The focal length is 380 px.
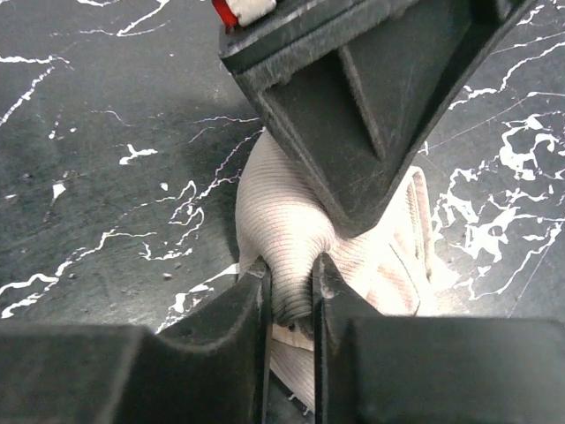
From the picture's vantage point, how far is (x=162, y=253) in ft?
0.554

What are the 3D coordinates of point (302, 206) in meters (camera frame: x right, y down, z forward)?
(0.007, -0.002, 0.134)

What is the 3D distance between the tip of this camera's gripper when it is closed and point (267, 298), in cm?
3.8

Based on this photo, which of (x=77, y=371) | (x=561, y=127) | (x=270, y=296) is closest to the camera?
(x=77, y=371)

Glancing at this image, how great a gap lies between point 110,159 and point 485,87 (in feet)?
0.669

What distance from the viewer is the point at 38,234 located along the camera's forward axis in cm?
16.5

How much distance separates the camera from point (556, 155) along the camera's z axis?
0.682 feet

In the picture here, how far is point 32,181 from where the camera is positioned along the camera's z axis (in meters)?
0.170

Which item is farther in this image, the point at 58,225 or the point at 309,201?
the point at 58,225

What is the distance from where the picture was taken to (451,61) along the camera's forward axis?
0.323ft

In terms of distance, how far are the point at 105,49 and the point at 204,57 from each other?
46 mm

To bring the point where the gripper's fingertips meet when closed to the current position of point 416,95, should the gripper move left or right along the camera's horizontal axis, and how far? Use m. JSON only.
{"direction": "right", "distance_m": 0.033}

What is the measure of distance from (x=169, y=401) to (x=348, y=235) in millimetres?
107

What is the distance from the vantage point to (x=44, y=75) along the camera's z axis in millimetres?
183

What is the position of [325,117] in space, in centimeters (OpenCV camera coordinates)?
(1.2, -2.6, 10.3)

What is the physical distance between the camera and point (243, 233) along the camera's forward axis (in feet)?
0.479

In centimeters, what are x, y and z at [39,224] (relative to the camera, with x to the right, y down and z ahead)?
(-10.0, 0.5, 16.6)

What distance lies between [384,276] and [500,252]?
72 millimetres

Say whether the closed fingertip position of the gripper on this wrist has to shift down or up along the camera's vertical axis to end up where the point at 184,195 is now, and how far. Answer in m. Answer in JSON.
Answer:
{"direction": "up", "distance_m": 0.026}

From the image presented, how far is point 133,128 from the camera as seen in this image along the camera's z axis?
0.181 m

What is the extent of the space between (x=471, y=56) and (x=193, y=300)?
136 millimetres

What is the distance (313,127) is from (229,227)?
0.083 meters

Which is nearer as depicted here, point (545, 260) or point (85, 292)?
point (85, 292)

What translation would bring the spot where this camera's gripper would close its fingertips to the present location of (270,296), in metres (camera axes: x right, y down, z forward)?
(-0.008, 0.007, -0.030)

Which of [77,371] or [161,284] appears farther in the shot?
[161,284]

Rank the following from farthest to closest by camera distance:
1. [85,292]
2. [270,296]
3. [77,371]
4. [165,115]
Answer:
[165,115], [85,292], [270,296], [77,371]

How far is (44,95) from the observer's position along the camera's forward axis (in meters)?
0.180
